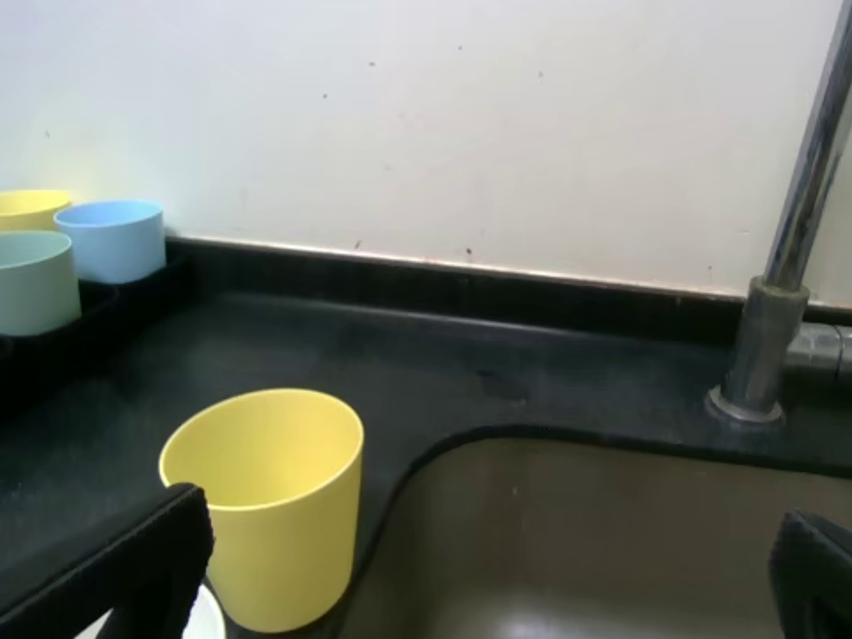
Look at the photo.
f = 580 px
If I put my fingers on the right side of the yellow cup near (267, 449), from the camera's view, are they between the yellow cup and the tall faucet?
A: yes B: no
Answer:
A: yes
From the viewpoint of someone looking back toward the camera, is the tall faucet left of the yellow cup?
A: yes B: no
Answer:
A: yes
